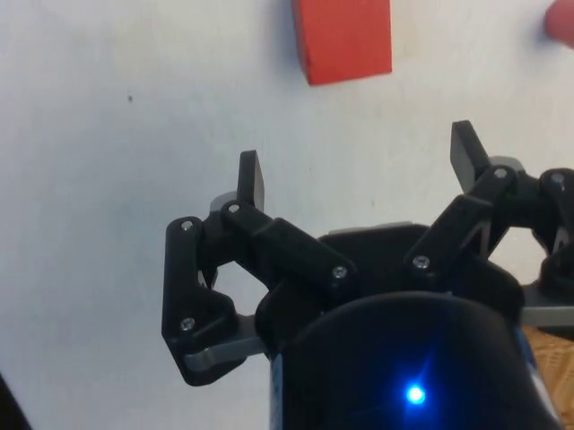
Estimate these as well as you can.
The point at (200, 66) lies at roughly 13.7 in from the camera.
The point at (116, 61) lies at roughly 13.5 in from the camera.
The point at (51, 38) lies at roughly 13.1 in from the camera.
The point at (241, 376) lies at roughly 19.7 in from the camera.
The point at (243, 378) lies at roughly 19.7 in from the camera.
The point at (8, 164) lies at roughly 14.7 in from the camera.
